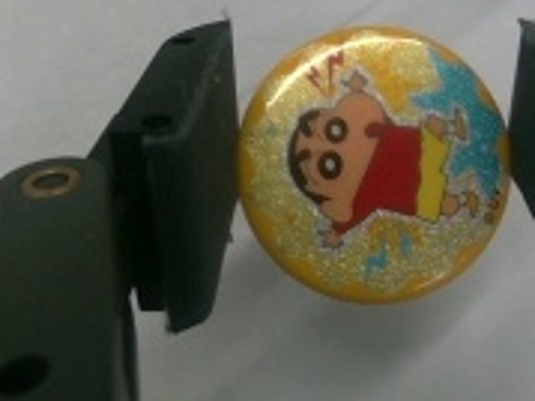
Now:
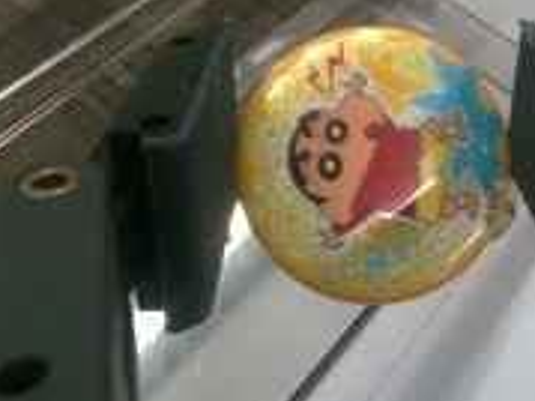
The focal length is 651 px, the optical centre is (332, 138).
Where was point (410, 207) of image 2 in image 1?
moved
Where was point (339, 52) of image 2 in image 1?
moved
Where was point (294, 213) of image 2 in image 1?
moved
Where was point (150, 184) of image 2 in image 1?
on the gripper
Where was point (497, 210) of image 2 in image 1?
moved
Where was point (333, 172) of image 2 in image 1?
moved
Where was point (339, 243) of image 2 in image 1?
moved
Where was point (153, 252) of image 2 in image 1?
on the gripper
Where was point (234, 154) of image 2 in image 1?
on the gripper
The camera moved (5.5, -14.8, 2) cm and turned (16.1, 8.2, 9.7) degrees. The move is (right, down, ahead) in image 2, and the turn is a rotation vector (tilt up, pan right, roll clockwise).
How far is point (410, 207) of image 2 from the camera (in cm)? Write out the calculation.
Match in image 1: it moved, so can't triangulate
Depth by eye ~ 9.3 cm
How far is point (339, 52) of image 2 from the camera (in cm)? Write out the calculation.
Match in image 1: it moved, so can't triangulate
Depth by eye ~ 9.6 cm
